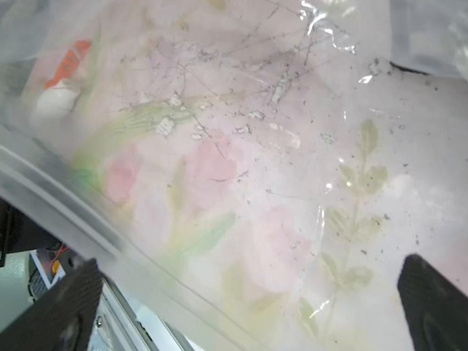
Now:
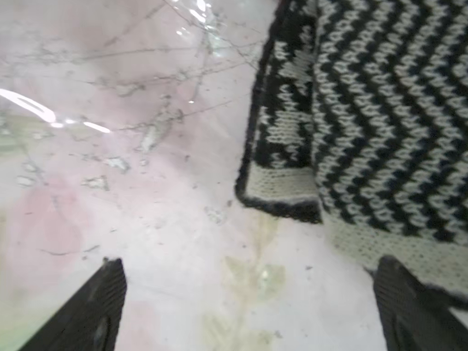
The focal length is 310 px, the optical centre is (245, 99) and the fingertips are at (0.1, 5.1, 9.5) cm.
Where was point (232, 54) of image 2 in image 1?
[330, 28]
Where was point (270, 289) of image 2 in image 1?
[376, 184]
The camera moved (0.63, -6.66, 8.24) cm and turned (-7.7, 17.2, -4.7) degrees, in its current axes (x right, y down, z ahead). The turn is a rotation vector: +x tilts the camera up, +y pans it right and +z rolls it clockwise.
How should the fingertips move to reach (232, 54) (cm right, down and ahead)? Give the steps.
In image 1: (330, 28)
Lens distortion: small, but non-square pixels can throw off triangulation
Depth ~ 19.1 cm
Right of the camera ~ -0.8 cm
Down from the camera ~ -2.6 cm
Offset = (right, down, depth) - fingertips = (-0.8, -2.6, 19.1) - (0.1, 5.1, 9.5) = (-0.9, -7.7, 9.6) cm
Between the fingers? no
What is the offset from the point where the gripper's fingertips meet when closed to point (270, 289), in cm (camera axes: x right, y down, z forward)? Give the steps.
In image 1: (376, 184)
Lens distortion: small
Corrected for the turn = (376, 184) rotated by (7.7, -17.2, 4.7) degrees = (269, 142)
Parallax in y = 142 - 289 = -147 px
Pixels from centre = 142 - 99 = 43 px
Depth = (focal length * move down - pixels from centre * move ahead) / parallax = (310 * (-6.66) - 43 * 8.24) / (-147) = (-2064.6 - 354.32) / (-147) = -2418.92 / (-147) = 16.5 cm
Right of the camera ~ 1.4 cm
Down from the camera ~ 9.5 cm
Offset = (right, down, depth) - fingertips = (1.4, 9.5, 16.5) - (0.1, 5.1, 9.5) = (1.3, 4.4, 7.0) cm
Between the fingers? no
